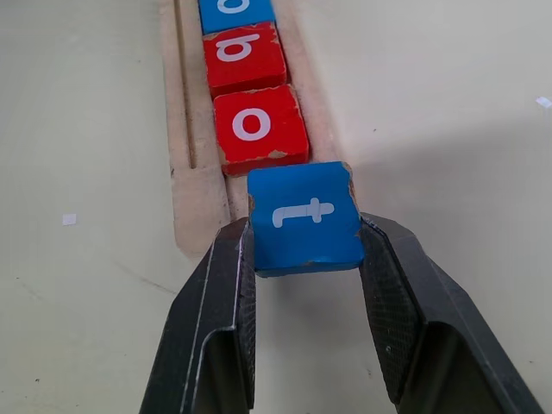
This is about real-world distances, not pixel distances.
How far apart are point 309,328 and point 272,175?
0.156 feet

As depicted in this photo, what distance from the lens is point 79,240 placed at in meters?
0.121

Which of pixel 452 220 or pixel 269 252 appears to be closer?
pixel 269 252

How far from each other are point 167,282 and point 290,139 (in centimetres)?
6.4

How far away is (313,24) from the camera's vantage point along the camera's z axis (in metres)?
0.156

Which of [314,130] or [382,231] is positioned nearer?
[382,231]

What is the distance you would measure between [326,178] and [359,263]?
0.026m

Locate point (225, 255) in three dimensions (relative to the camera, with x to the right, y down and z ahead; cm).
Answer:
(-1.0, 1.1, 7.5)

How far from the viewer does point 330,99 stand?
13.8cm

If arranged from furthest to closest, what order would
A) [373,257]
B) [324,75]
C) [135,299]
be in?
[324,75] > [135,299] > [373,257]

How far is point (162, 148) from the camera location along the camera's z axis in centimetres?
13.3

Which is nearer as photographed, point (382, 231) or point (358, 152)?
point (382, 231)

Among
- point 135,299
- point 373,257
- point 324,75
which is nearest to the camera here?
point 373,257

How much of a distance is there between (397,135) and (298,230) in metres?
0.064

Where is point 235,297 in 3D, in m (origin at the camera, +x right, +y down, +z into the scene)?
(-0.007, 0.017, 0.063)

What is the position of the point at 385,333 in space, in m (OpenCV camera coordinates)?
(0.025, 0.028, 0.074)

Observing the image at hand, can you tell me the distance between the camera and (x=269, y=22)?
0.473 ft

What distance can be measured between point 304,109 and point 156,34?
0.279 ft

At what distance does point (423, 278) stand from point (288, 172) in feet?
0.160

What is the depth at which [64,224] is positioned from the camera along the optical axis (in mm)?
124

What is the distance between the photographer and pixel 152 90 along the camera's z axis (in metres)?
0.146

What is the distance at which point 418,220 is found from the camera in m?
0.115

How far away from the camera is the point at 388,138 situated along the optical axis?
0.129 meters
